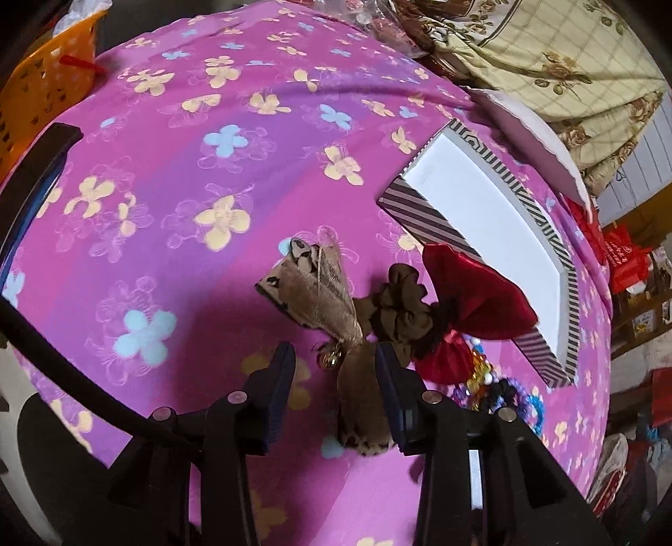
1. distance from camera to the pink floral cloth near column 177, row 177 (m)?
0.155
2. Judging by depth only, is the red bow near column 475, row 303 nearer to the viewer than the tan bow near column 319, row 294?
Yes
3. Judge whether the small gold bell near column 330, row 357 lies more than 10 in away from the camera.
No
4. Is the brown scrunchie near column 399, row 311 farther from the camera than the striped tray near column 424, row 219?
No
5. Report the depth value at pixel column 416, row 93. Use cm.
32.3
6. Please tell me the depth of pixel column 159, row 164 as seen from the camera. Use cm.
15.1
